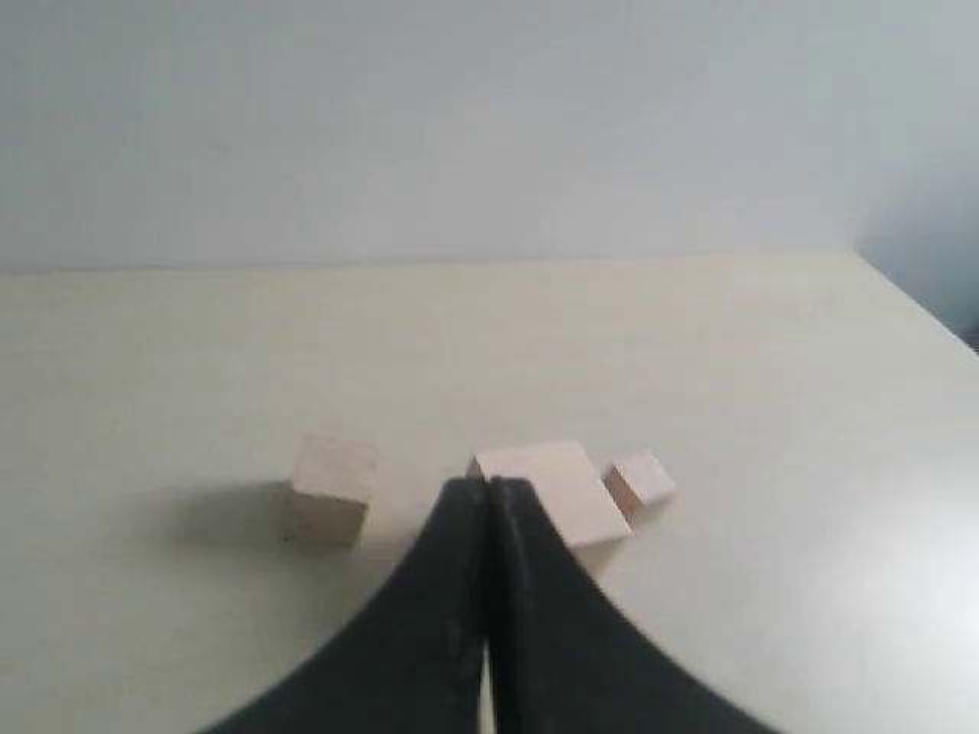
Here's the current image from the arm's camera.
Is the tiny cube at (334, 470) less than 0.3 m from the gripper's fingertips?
No.

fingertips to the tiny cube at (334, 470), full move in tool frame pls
Left: 0.099 m; down: 0.179 m; forward: 0.319 m.

